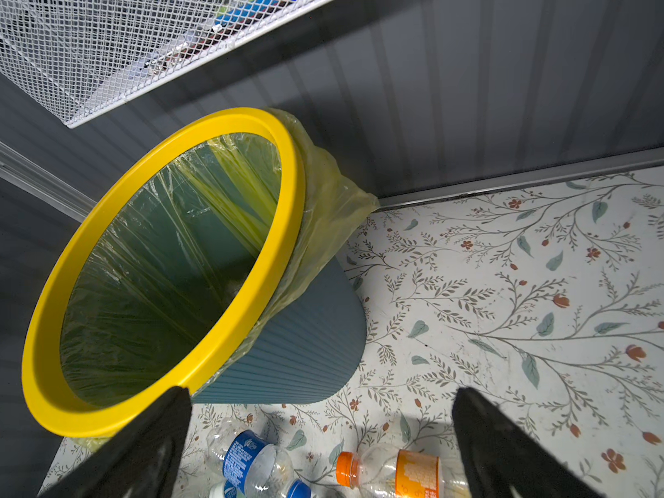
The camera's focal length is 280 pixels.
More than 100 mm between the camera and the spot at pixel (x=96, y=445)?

yes

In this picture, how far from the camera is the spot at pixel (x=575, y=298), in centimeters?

Depth: 35.1 cm.

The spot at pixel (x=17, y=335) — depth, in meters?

0.566 m.

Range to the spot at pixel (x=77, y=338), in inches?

Around 9.7 in.

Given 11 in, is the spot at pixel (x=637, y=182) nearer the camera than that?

no

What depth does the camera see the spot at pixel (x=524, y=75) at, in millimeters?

I'd say 346 mm.

